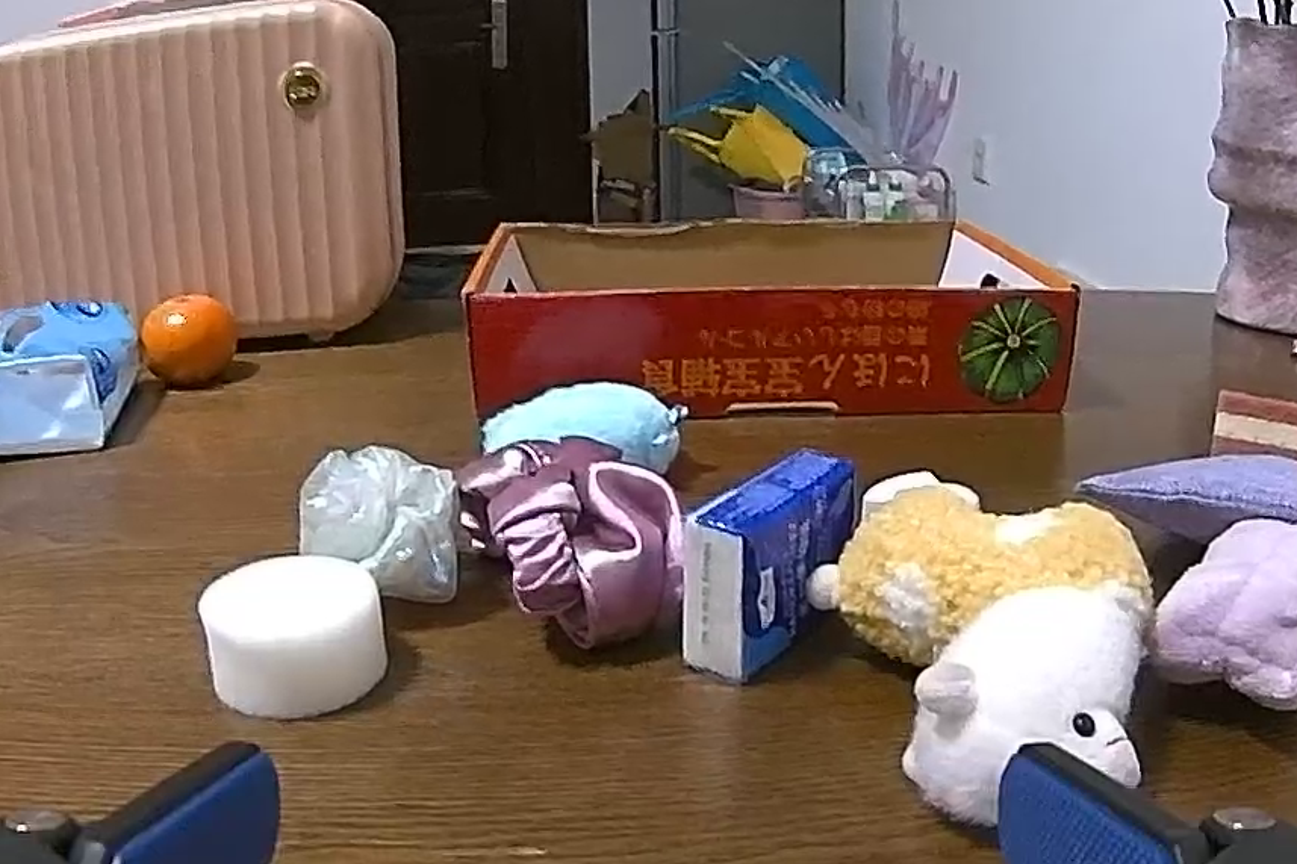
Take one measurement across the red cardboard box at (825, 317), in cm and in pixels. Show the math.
Real size ≈ 32.4 cm
Opposite edges: (468, 322), (1077, 314)
Apparent size = √((1077 - 468)² + (322 - 314)²) = 609 px
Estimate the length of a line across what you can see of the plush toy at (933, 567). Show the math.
Real size ≈ 10.4 cm
Opposite edges: (810, 590), (1129, 533)
Apparent size = √((1129 - 810)² + (590 - 533)²) = 324 px
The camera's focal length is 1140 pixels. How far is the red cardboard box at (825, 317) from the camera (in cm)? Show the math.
Depth = focal length × real size / apparent size = 1140 × 32.4 / 609 = 60.7 cm
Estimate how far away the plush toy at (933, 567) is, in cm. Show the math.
Depth = focal length × real size / apparent size = 1140 × 10.4 / 324 = 36.6 cm
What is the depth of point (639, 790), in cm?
30.9
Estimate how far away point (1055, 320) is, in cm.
58.0
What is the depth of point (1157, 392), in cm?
63.9
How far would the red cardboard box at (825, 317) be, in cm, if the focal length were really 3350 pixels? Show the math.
Depth = focal length × real size / apparent size = 3350 × 32.4 / 609 = 178.2 cm
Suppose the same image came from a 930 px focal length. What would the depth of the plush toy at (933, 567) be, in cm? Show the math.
Depth = focal length × real size / apparent size = 930 × 10.4 / 324 = 29.9 cm
